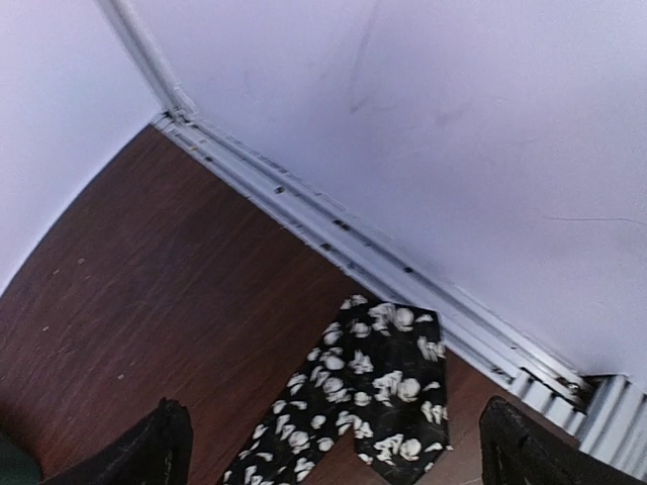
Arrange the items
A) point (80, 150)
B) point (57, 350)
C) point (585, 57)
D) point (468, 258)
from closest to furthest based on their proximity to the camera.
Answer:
point (585, 57) → point (468, 258) → point (57, 350) → point (80, 150)

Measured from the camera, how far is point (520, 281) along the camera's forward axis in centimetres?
24.6

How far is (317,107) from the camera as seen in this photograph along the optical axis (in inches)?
10.74

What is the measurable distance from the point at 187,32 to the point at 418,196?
30.7 cm

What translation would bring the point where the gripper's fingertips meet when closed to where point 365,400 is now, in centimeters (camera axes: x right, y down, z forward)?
(2.7, 7.1, 15.6)

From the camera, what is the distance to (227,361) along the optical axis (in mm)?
302

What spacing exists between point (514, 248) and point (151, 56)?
1.778 ft

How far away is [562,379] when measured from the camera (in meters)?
0.273

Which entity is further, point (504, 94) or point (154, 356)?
point (154, 356)

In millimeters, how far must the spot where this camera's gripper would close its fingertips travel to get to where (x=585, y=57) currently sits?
163

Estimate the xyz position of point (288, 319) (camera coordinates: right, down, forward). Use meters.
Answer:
(-0.037, 0.074, 0.312)

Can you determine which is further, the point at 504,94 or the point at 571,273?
the point at 571,273

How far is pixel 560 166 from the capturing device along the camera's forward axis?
0.146m

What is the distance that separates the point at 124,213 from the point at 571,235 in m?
0.492

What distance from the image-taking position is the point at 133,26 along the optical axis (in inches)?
14.87

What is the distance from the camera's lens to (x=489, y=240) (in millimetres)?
241

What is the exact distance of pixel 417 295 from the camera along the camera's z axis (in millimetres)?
327

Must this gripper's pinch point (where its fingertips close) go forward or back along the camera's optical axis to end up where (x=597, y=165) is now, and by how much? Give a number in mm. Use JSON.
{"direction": "forward", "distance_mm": 35}

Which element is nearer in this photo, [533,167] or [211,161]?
[533,167]

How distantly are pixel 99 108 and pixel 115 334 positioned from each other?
356 mm

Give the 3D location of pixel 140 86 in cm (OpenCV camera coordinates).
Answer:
(-31.2, -25.5, 47.0)

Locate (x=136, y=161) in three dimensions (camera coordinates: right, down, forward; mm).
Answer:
(-294, -121, 460)

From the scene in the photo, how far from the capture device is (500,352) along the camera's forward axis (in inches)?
11.23

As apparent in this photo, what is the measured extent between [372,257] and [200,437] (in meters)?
0.254

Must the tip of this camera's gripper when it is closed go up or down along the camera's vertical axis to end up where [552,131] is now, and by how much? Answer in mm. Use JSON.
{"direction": "up", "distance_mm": 107}

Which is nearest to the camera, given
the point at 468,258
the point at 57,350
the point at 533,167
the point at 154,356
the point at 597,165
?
the point at 597,165

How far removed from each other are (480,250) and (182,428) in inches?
9.66
